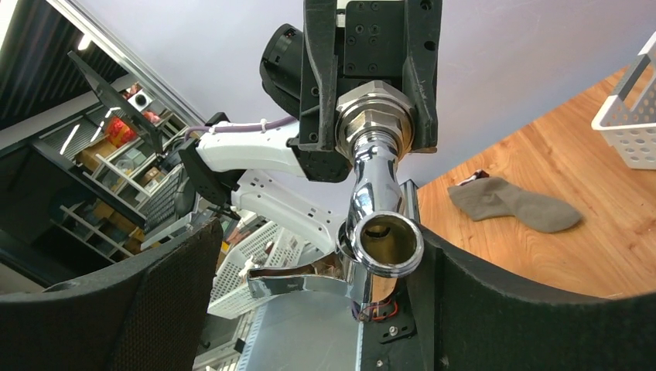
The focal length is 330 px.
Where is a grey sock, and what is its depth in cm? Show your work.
Position in the image: (488, 197)
Edges: (449, 192), (581, 215)
Size in pixels = sqrt((581 - 449)^2 + (215 - 192)^2) = 134 px
Physical size: about 21.1 cm
Depth = focal length * physical size / size in pixels = 330 * 21.1 / 134 = 52.0 cm
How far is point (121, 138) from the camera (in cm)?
410.8
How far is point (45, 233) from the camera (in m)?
3.791
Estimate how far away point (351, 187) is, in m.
0.843
